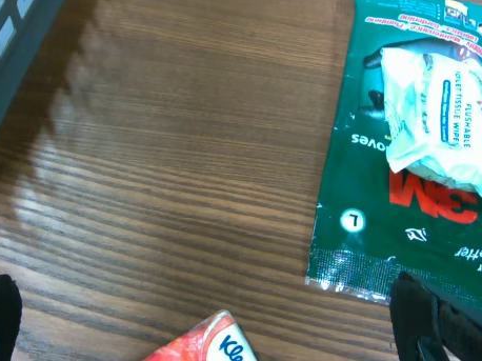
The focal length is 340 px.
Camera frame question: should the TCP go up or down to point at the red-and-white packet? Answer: down
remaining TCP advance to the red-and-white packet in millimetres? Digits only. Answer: 47
